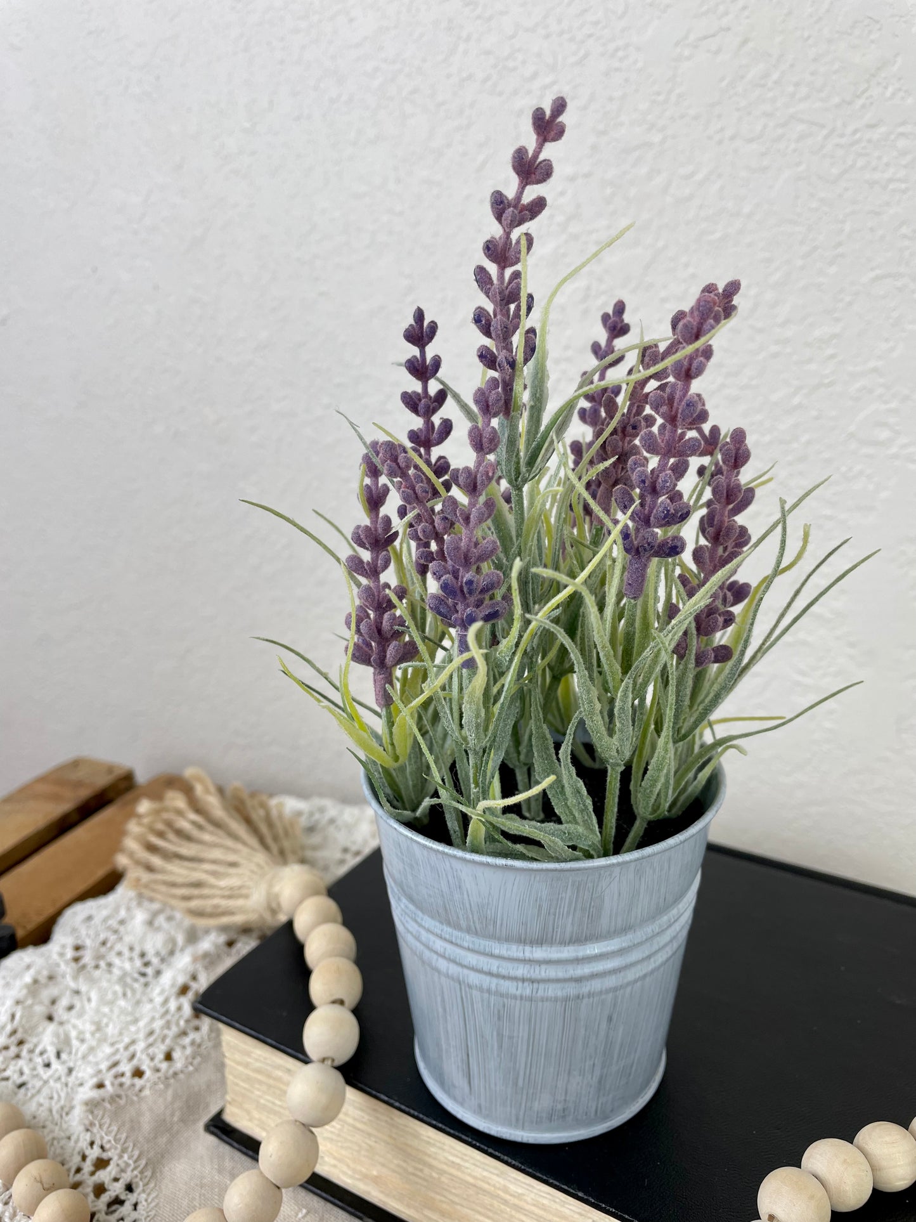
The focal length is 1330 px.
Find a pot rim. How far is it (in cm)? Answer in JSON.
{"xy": [553, 865], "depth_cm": 29.6}
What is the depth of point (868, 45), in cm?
39.0
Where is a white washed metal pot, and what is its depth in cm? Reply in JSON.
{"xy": [542, 976], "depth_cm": 31.5}
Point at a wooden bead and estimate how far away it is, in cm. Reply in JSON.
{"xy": [839, 1172], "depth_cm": 31.8}
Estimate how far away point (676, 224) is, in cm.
42.8
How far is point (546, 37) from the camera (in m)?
0.428
